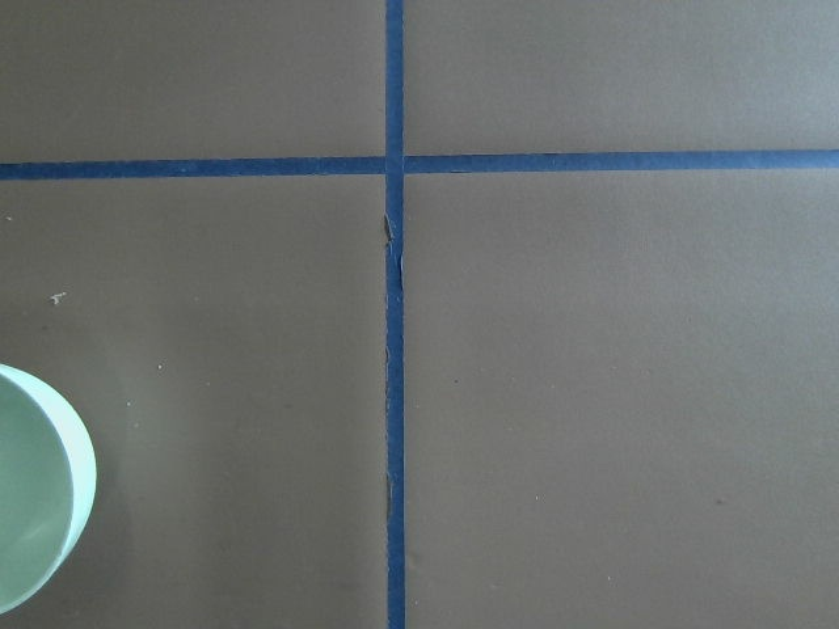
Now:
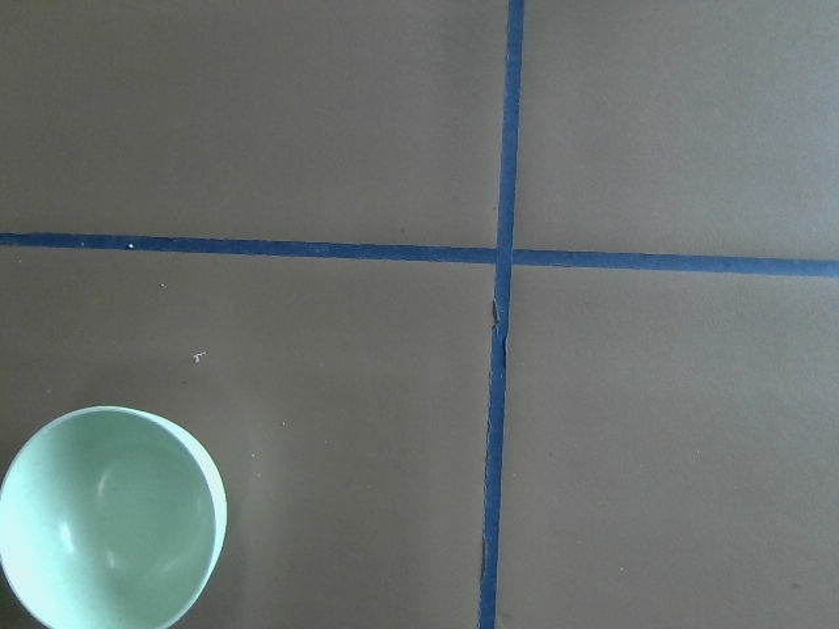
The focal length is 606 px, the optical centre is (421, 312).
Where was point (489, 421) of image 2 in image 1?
[387, 349]
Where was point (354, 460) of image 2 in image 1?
[241, 402]
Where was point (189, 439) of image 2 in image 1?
[43, 391]
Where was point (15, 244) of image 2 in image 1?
out of view
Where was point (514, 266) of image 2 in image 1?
[406, 176]
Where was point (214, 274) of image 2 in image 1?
[67, 203]
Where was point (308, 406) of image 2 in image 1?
[186, 346]
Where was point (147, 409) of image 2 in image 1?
[5, 360]
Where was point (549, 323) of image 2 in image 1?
[448, 236]
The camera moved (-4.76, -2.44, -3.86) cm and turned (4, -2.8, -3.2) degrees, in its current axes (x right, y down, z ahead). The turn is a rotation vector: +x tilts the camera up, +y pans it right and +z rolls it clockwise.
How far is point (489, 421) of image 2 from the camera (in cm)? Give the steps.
Same point in image 1: (387, 349)
Lens distortion: small
Corrected for the turn = (387, 349) rotated by (-4, 2.8, 3.2) degrees = (413, 390)
Disparity in x = 413 - 489 = -76 px
Pixels from centre = 413 - 421 = -8 px
Depth = (focal length * move right - pixels from centre * move ahead) / disparity = (606 * (-4.76) - (-8) * (-3.86)) / (-76) = (-2884.56 - 30.88) / (-76) = -2915.44 / (-76) = 38.4 cm
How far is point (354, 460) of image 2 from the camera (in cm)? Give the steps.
Same point in image 1: (241, 402)
Lens distortion: small
Corrected for the turn = (241, 402) rotated by (-4, 2.8, 3.2) degrees = (265, 435)
Disparity in x = 265 - 354 = -89 px
Pixels from centre = 265 - 421 = -156 px
Depth = (focal length * move right - pixels from centre * move ahead) / disparity = (606 * (-4.76) - (-156) * (-3.86)) / (-89) = (-2884.56 - 602.16) / (-89) = -3486.72 / (-89) = 39.2 cm
